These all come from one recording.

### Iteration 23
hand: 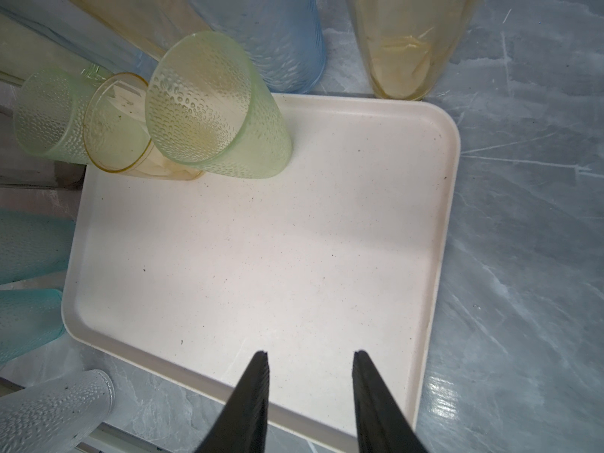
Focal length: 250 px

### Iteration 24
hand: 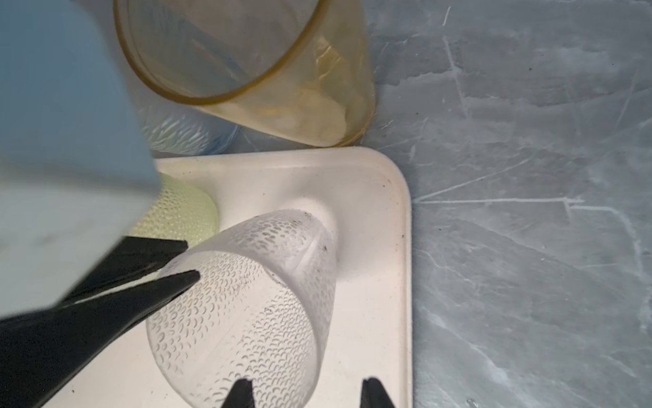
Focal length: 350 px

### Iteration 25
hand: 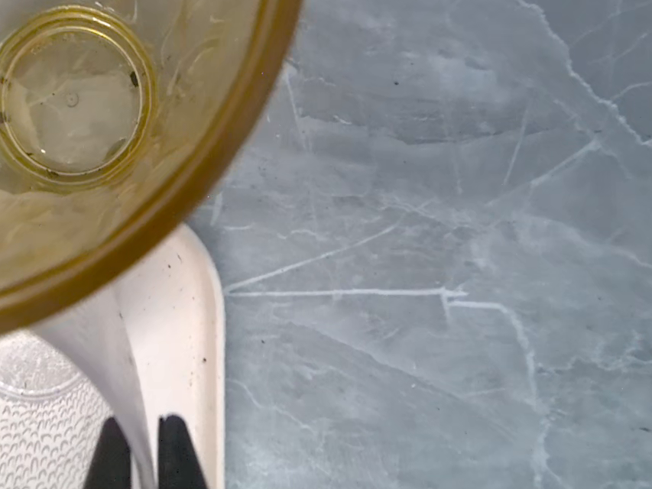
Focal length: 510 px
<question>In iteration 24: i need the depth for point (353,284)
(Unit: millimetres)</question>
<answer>227 mm</answer>
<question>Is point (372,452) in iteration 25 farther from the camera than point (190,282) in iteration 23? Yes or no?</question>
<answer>no</answer>
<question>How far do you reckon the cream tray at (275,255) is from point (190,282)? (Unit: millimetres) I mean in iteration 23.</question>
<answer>97 mm</answer>
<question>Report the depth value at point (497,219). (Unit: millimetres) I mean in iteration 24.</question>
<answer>207 mm</answer>
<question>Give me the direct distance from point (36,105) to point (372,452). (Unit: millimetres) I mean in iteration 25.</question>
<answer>166 mm</answer>
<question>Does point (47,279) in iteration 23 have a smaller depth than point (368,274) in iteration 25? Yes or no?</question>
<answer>no</answer>
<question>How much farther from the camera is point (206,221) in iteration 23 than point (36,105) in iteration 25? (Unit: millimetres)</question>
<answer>108 mm</answer>
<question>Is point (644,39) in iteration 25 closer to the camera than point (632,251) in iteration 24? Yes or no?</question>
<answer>no</answer>
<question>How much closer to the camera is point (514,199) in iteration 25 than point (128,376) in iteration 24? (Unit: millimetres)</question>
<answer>59 mm</answer>
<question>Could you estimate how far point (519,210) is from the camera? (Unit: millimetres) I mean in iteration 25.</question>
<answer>222 mm</answer>
